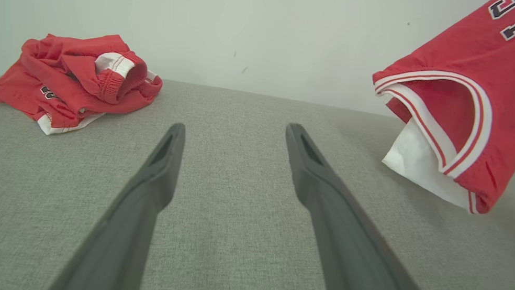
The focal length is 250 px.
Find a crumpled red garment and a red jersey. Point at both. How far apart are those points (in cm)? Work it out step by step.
Crumpled red garment: at (73, 81), depth: about 28.0 cm
Red jersey: at (452, 49), depth: about 28.7 cm
Offset in the image plane: about 43.8 cm
Depth offset = 28.7 - 28.0 = 0.7 cm
Straight-line distance = sqrt(offset in the image plane^2 + depth offset^2) = sqrt(43.8^2 + 0.7^2) = 43.8 cm
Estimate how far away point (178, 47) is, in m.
0.562
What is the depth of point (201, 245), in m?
0.204
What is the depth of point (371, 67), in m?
0.638
